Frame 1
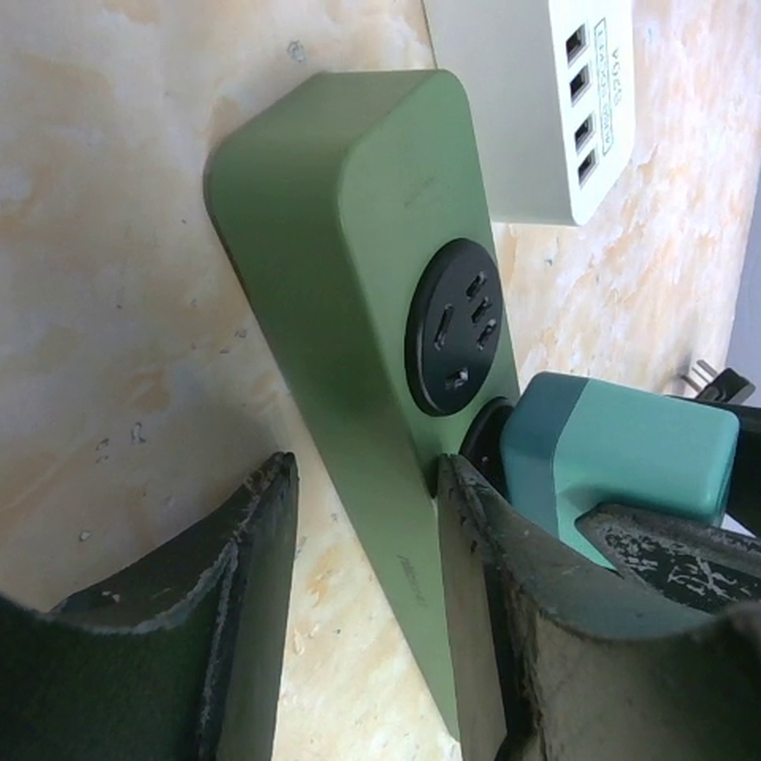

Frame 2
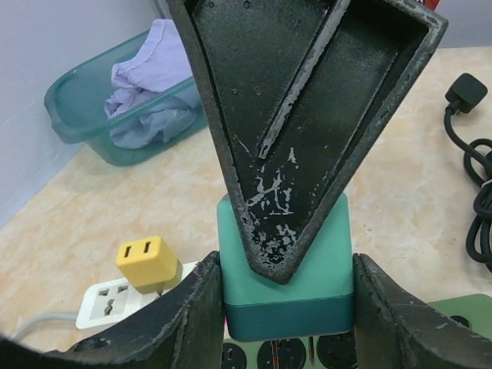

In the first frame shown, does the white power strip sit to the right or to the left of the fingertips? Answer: Right.
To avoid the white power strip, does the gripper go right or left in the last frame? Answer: Right.
